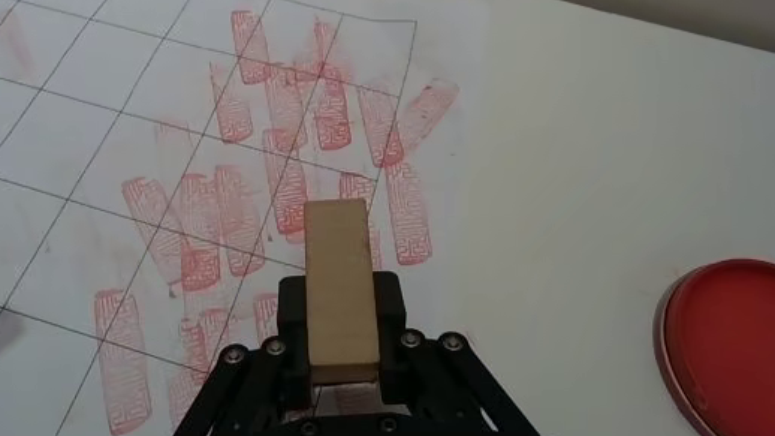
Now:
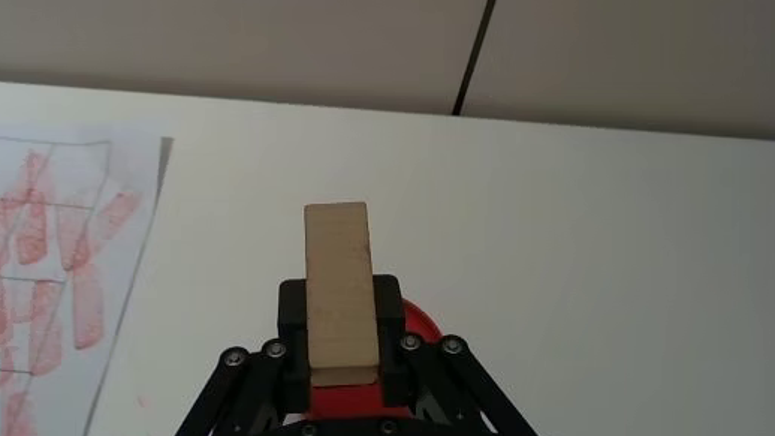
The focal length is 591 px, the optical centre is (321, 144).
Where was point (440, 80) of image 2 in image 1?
out of view
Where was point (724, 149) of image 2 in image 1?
out of view
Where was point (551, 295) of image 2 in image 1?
out of view
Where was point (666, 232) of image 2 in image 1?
out of view
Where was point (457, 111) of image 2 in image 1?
out of view
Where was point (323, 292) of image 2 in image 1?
moved
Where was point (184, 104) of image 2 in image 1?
out of view
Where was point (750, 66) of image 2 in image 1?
out of view
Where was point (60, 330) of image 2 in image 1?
[377, 236]
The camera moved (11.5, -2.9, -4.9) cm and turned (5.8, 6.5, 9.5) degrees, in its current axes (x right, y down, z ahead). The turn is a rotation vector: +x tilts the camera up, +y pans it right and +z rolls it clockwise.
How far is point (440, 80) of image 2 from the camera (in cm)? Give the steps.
In image 1: out of view, so can't triangulate
Depth ≈ 33.4 cm
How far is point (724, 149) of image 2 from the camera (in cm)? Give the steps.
In image 1: out of view, so can't triangulate
Depth ≈ 32.8 cm
